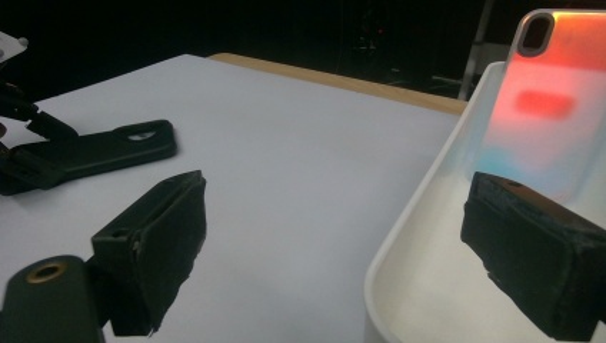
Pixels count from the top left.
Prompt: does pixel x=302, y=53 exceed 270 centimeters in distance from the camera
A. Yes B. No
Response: B.

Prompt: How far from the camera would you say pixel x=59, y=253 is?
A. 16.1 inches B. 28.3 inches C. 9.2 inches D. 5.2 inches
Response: C.

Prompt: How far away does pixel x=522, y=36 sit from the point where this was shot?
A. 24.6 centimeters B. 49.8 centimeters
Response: A.

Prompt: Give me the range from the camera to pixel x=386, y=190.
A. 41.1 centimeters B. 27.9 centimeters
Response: B.

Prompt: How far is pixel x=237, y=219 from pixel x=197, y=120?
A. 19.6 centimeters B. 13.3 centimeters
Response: A.

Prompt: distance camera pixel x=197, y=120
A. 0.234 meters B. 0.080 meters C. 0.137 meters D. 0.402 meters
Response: D.

